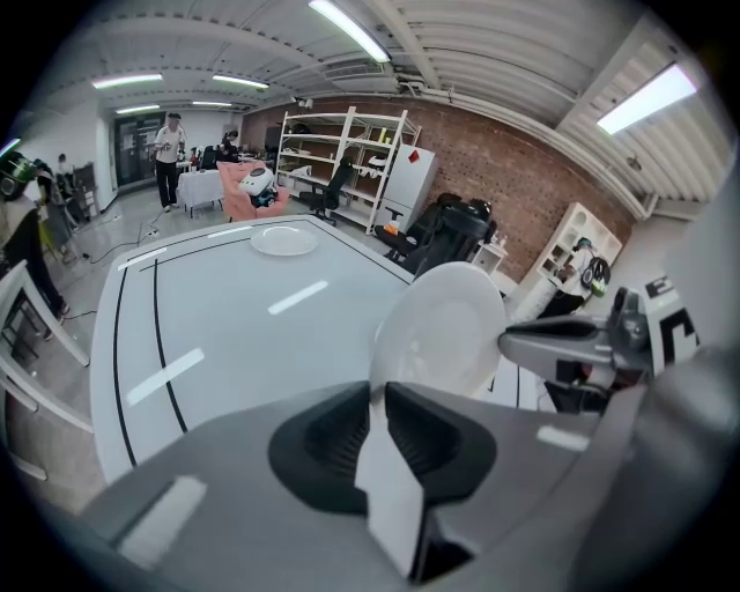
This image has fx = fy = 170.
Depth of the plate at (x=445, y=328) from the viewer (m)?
0.135 meters
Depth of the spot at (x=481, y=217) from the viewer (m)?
0.230 meters
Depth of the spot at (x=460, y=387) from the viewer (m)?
0.134 meters
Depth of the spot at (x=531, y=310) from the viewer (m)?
1.997 meters
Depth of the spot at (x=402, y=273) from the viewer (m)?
0.420 meters
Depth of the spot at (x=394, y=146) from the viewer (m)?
1.988 meters
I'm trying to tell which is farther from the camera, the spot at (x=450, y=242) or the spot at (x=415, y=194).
The spot at (x=415, y=194)
